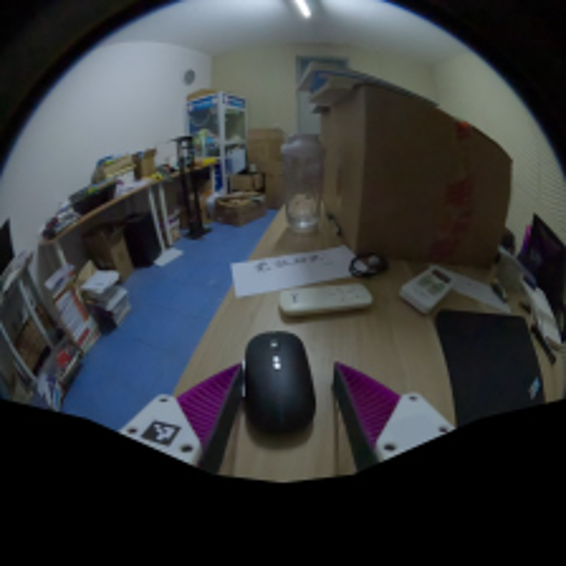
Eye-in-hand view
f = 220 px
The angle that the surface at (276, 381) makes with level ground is 9°.
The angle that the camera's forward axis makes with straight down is 54°.
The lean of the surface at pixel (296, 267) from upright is 89°.
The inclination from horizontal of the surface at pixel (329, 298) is 2°.
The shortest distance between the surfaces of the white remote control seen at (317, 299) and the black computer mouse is 0.062 metres.
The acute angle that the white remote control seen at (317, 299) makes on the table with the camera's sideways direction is 7°.
